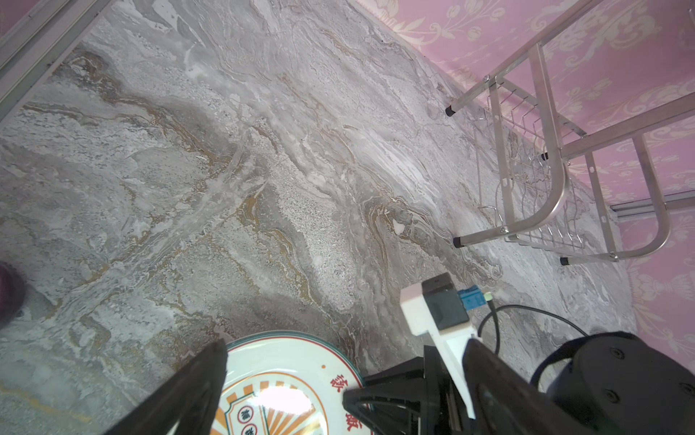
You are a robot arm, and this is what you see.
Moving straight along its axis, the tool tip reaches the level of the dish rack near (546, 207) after 183 mm.
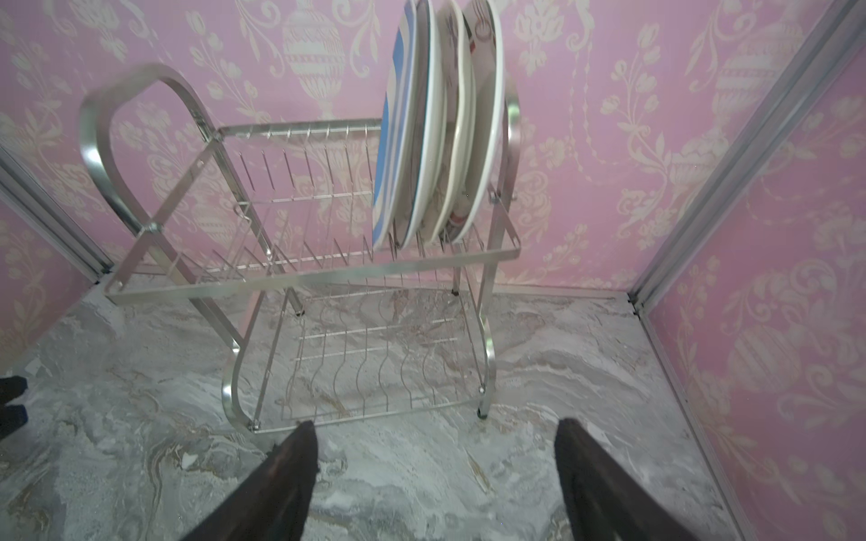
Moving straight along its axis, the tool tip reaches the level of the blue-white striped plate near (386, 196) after 172 mm.
